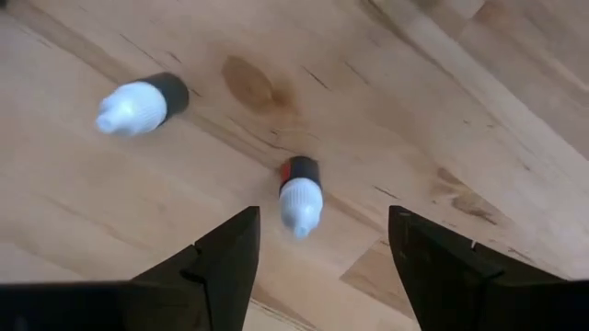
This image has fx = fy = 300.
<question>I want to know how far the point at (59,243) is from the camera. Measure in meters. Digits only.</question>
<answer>0.17</answer>
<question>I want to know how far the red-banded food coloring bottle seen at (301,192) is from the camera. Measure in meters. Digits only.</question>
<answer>0.12</answer>
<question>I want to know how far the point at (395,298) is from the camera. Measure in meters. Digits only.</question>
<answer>0.18</answer>
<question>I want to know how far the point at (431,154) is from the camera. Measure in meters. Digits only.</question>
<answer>0.14</answer>
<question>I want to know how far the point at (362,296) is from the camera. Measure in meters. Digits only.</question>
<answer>0.18</answer>
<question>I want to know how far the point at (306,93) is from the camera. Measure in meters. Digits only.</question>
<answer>0.13</answer>
